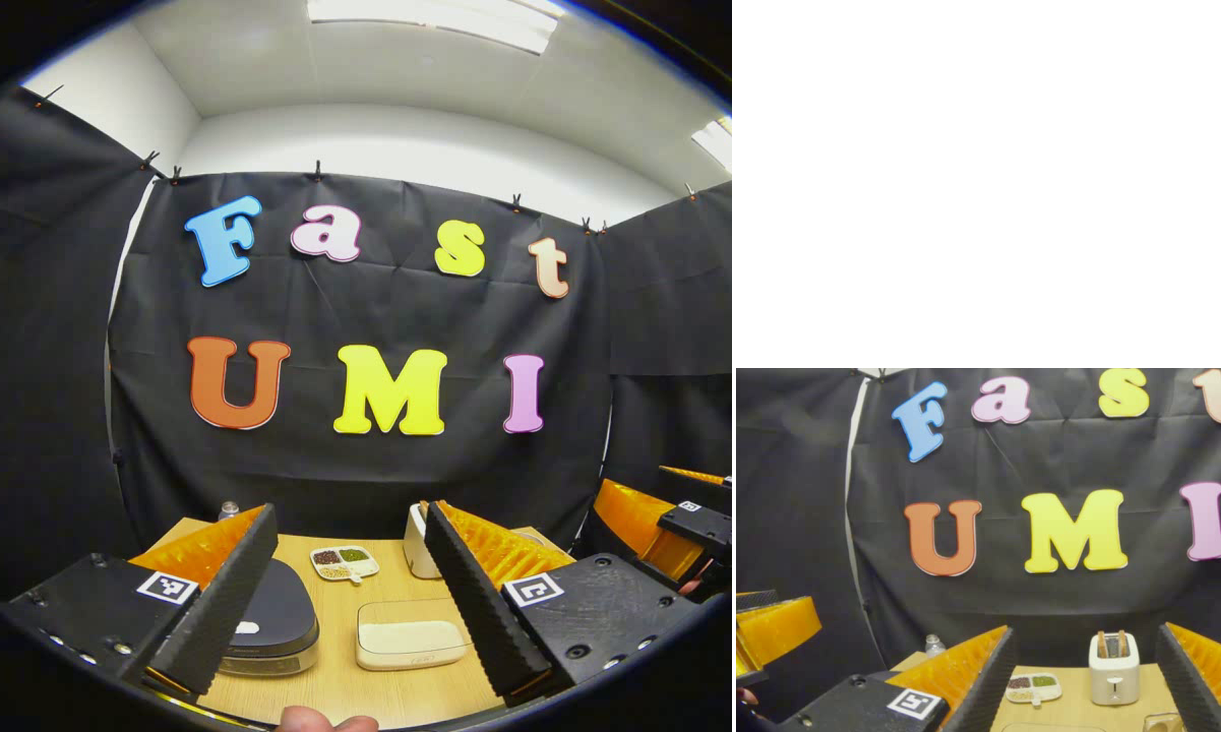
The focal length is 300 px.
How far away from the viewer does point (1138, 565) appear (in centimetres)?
86.4

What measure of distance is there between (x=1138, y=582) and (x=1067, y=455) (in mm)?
575

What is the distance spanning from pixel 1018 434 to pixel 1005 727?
3.559ft

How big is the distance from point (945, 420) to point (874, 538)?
60.3 centimetres

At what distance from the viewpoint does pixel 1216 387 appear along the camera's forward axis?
694 millimetres

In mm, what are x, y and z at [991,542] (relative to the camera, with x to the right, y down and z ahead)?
(47, -33, 1051)

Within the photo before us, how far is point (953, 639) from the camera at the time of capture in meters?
1.097

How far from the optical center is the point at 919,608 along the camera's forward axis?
1.129 m

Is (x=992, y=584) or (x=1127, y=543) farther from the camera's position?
(x=992, y=584)

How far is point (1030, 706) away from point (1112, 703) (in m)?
0.223

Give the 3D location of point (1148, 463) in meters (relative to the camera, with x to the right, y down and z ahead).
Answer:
(0.589, -0.352, 0.843)

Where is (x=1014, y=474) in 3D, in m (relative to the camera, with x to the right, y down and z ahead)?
(0.122, -0.312, 1.019)

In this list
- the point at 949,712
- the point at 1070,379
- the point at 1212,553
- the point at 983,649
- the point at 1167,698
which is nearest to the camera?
the point at 949,712

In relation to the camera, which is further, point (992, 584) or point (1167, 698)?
point (992, 584)

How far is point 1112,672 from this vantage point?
0.579 metres

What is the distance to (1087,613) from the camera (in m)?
0.925

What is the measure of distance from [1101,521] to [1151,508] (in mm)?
185

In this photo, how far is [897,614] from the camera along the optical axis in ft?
3.864

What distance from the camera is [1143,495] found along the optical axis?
0.857 meters

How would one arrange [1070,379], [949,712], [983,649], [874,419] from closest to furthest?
[949,712] → [983,649] → [1070,379] → [874,419]

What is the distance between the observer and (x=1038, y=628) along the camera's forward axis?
98.9 cm

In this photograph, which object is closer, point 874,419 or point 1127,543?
point 1127,543

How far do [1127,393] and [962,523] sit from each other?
86.1 cm
